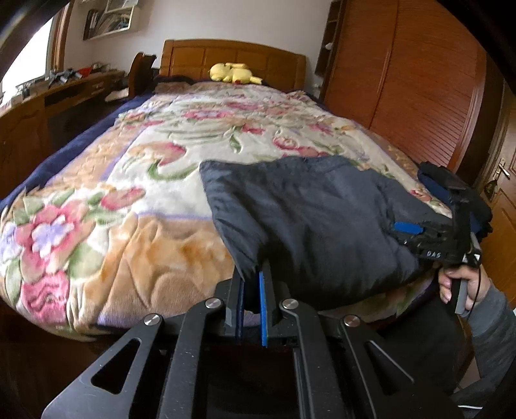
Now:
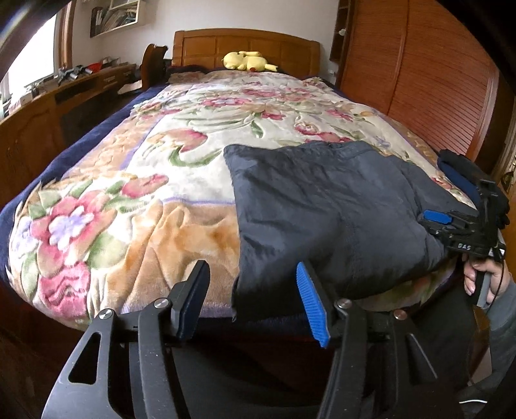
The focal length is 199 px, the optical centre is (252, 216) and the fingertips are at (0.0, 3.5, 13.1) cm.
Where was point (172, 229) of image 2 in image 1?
[145, 243]
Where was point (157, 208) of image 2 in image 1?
[132, 221]
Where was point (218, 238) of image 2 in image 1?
[188, 253]
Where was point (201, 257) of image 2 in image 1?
[170, 271]
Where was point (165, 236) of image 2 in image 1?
[138, 249]
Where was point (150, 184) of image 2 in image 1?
[128, 197]
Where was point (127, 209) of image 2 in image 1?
[104, 221]
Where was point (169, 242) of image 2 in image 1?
[141, 255]
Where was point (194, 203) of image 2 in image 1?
[167, 218]
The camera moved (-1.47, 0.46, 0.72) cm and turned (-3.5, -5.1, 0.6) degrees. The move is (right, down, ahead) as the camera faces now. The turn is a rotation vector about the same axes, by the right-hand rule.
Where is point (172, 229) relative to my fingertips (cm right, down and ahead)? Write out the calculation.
Same point in image 1: (145, 243)
Lens distortion: too large to triangulate
Depth by eye ≈ 19.2 cm
Right of the camera ≈ -8.2 cm
Down from the camera ≈ 1.3 cm
Offset = (right, down, depth) - fingertips = (-8.2, 1.3, 19.2) - (0.0, 3.5, 13.1) = (-8.2, -2.2, 6.1) cm
Would closing now pinch that exact spot? no
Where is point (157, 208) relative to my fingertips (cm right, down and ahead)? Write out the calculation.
Same point in image 1: (132, 221)
Lens distortion: too large to triangulate
Depth by eye ≈ 22.7 cm
Right of the camera ≈ -11.8 cm
Down from the camera ≈ -1.0 cm
Offset = (right, down, depth) - fingertips = (-11.8, -1.0, 22.7) - (0.0, 3.5, 13.1) = (-11.8, -4.5, 9.6) cm
Would closing now pinch that exact spot? no
